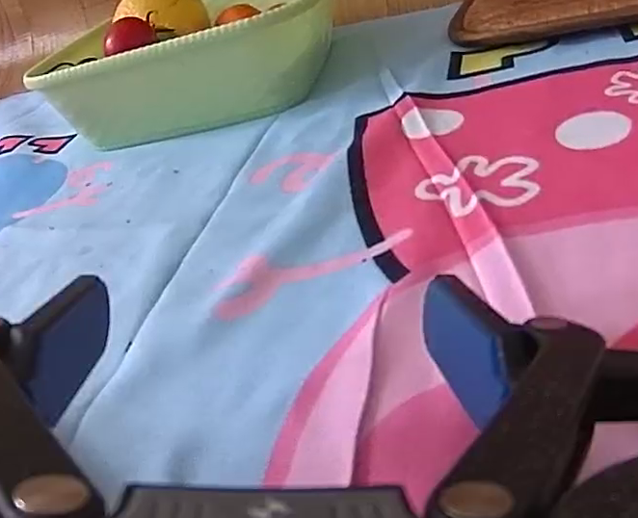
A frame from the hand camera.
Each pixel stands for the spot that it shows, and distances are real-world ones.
Operator: What distance is there between the point at (x=589, y=4) and the point at (x=141, y=119)?
Robot: 9.3 inches
Operator: Assess if the point at (x=186, y=76) is at a larger distance from the camera than the point at (x=468, y=170). Return a boolean.
Robot: true
Operator: How much distance separates the camera from the point at (x=381, y=338)?
Robot: 7.5 inches
Operator: Work out which of the point at (x=141, y=119) and the point at (x=178, y=365) is closer to the camera.
Robot: the point at (x=178, y=365)
Operator: Depth of the point at (x=136, y=95) from the viewer?
Robot: 13.7 inches
Operator: From the camera, how far is the point at (x=589, y=4)?
Robot: 12.5 inches
